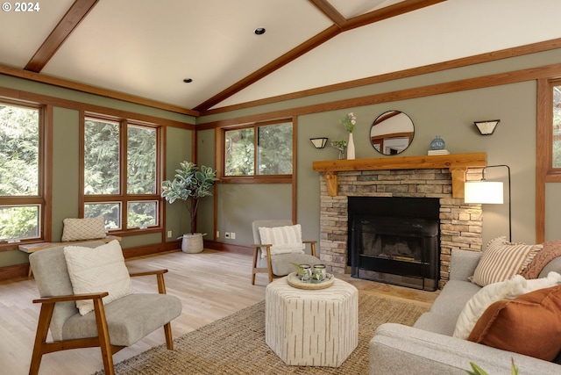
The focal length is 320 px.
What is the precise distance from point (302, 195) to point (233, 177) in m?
1.60

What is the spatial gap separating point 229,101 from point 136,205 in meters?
2.57

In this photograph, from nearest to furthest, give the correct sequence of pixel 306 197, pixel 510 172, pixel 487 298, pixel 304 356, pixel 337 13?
1. pixel 487 298
2. pixel 304 356
3. pixel 510 172
4. pixel 337 13
5. pixel 306 197

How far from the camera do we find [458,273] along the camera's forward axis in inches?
111

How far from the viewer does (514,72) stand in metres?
3.62

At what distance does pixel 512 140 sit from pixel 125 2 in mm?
4608

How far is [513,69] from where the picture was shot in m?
3.63

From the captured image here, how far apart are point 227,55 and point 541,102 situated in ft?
13.3

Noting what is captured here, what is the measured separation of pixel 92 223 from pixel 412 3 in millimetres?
5467

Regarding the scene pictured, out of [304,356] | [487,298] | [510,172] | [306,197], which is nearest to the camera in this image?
[487,298]

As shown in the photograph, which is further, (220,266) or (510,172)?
(220,266)

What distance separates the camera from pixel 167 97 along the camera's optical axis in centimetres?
589

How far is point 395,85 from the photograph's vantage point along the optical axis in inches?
173

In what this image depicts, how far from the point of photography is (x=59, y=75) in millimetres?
4641

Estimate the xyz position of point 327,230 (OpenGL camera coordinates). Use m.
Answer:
(0.70, -0.64, -4.81)

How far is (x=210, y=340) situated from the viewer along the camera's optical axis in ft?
8.49

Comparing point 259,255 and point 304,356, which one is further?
point 259,255

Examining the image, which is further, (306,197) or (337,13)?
(306,197)

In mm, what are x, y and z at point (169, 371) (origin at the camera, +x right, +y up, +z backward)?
(-735, -1220, -2143)

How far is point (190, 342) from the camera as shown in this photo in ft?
8.34

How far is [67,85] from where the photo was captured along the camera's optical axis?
4746mm

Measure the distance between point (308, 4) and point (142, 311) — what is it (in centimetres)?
392

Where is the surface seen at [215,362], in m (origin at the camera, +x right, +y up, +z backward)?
(-0.46, -1.22, -2.27)
